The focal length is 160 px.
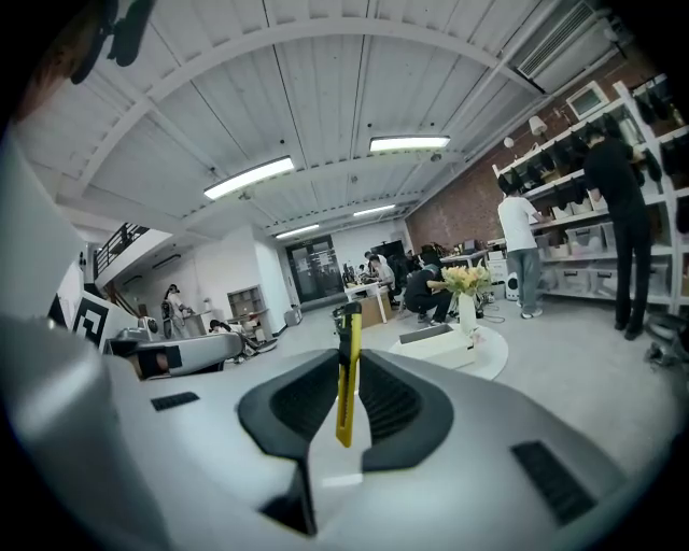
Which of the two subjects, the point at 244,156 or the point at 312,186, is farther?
the point at 312,186

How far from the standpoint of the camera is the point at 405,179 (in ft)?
11.74

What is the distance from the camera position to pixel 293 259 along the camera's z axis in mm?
4681

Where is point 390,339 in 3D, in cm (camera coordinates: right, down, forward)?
(56.6, 96.6, 211.8)

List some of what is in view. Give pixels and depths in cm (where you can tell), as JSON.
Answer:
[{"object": "box", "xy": [437, 345], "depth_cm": 49.8}, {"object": "yellow utility knife", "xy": [346, 370]}]

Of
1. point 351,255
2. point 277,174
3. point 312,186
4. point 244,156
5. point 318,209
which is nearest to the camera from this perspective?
point 244,156

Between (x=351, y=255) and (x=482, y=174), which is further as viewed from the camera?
(x=351, y=255)

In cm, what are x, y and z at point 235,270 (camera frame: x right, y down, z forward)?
(-278.2, 0.8, 345.9)

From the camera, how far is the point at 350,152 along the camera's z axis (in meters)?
2.24

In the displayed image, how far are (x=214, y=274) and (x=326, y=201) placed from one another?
11.213 feet

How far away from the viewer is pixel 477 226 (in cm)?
293.2

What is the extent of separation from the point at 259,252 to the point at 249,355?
2.40 metres

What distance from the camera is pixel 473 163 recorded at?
7.911ft

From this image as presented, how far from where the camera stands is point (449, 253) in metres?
3.98

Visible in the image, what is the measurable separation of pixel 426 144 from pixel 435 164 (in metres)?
1.55

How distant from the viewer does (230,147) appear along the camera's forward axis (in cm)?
141.3

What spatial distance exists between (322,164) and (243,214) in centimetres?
207.6

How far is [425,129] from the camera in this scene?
1.91 metres
